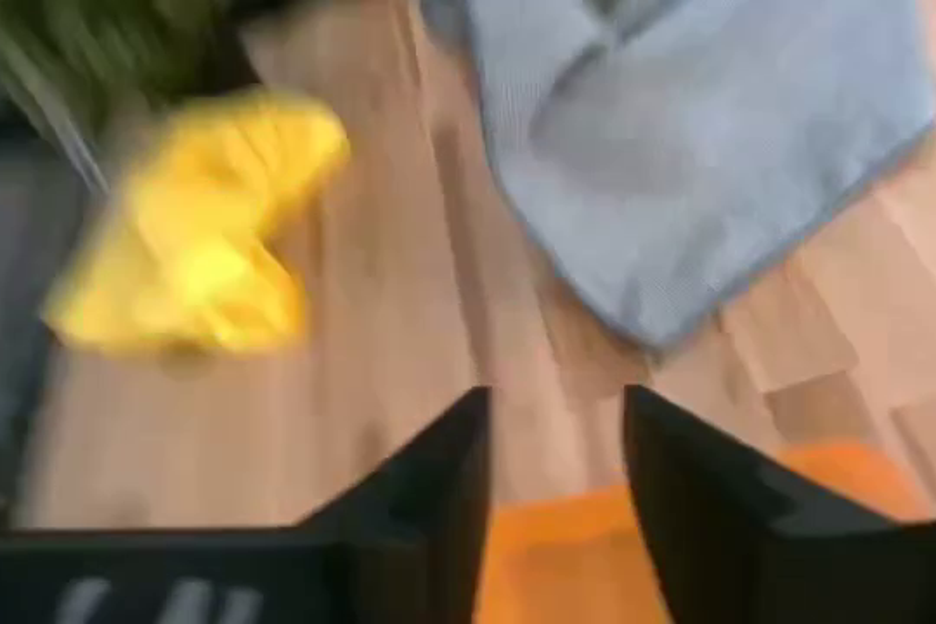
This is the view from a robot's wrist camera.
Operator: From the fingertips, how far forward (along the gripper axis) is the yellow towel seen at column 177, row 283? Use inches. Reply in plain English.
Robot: The yellow towel is 9.8 inches ahead.
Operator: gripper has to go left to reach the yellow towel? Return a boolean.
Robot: true
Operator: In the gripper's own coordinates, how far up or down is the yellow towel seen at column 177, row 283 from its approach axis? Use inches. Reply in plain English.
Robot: Shift 2.0 inches down.
